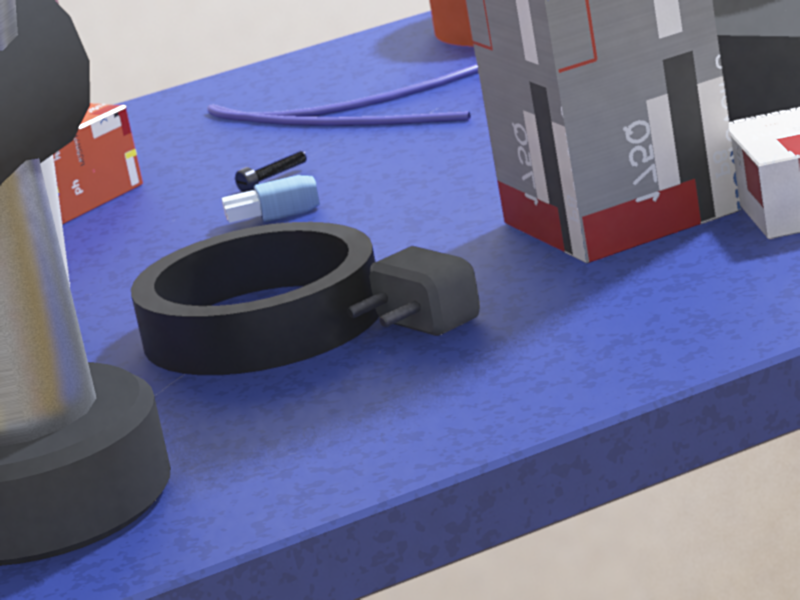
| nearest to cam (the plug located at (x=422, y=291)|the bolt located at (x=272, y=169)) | the plug |
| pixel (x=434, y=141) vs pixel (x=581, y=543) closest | pixel (x=434, y=141) |
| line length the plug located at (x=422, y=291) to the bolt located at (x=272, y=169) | 23 cm |
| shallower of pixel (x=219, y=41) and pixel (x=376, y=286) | pixel (x=376, y=286) |
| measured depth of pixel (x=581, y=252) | 97 cm |
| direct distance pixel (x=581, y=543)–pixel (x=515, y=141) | 87 cm |
